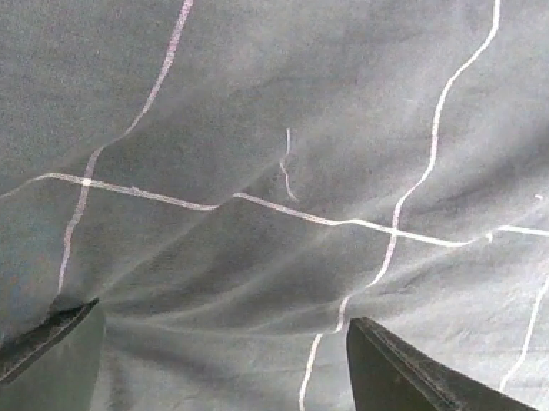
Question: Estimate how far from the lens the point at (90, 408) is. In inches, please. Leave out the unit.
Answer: 5.7

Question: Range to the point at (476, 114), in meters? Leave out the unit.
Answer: 0.158

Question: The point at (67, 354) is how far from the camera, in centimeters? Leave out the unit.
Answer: 11.4

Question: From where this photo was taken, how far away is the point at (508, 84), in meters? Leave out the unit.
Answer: 0.161

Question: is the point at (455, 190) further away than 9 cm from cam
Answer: Yep.

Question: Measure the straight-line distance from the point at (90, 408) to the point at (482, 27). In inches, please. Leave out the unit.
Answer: 5.6

